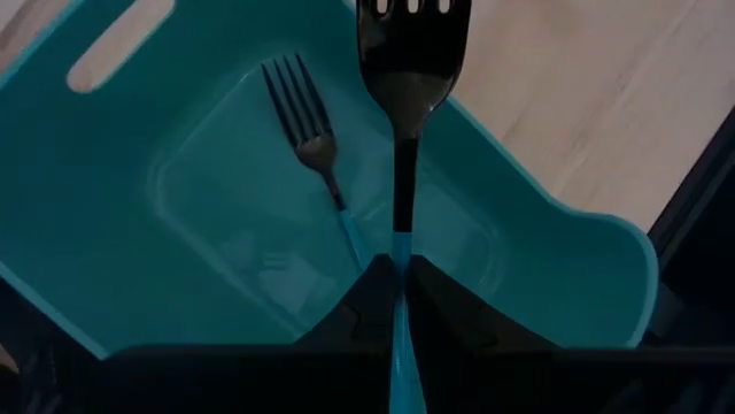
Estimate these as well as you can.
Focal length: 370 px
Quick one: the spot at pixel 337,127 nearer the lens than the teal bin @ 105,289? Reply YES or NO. NO
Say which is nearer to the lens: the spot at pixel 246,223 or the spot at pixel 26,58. spot at pixel 26,58
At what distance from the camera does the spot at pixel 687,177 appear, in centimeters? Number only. 22.8
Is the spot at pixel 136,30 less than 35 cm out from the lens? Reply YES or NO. YES
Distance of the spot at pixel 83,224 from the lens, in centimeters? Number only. 14.0
